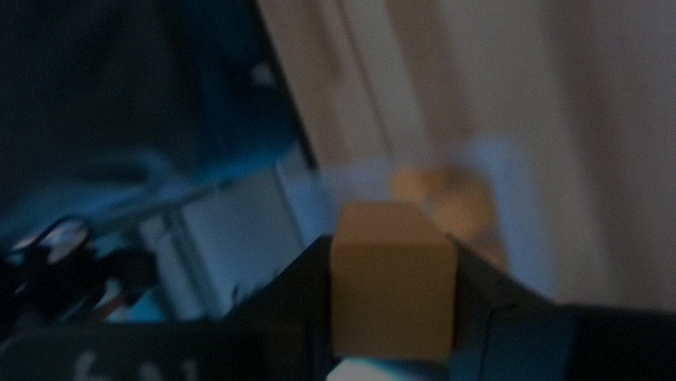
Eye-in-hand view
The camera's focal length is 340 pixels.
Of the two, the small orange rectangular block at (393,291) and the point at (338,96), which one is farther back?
The point at (338,96)

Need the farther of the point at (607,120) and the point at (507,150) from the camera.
The point at (507,150)

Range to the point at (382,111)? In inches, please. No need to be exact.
11 in

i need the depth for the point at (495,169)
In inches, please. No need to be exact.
9 in

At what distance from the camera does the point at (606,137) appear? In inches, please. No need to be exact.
7 in

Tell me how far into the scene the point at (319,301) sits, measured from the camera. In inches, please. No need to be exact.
3 in

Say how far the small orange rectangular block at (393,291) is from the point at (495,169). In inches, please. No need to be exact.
7 in

